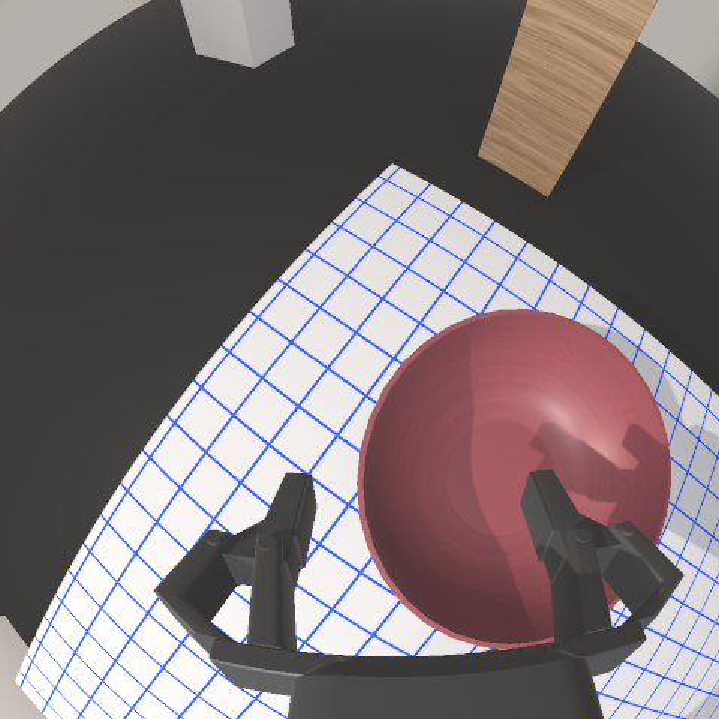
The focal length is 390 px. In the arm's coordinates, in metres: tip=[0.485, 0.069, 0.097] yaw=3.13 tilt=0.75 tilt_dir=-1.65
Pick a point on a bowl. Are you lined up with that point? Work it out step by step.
Bowl: pixel (481, 456)
Where the gripper would land, going straight down: (397, 485)
Offset right in the image ≈ 0.056 m
Offset up in the image ≈ 0.018 m
Image right, in the arm's axes = (cos(yaw), sin(yaw)) = (cos(3.13), sin(3.13)) = (-1.000, 0.012)
Image up, in the arm's axes = (-sin(yaw), cos(yaw)) = (-0.012, -1.000)
Move = offset right × image right + offset up × image up = 0.056 × (-1.000, 0.012) + 0.018 × (-0.012, -1.000) = (-0.056, -0.017) m
New position = tip + move = (0.485, 0.069) + (-0.056, -0.017) = (0.429, 0.052) m
Length of the move = √((-0.056)² + (-0.017)²) = 0.059 m
Lined up (within 0.02 m)? 0.059 ≥ 0.02, so no
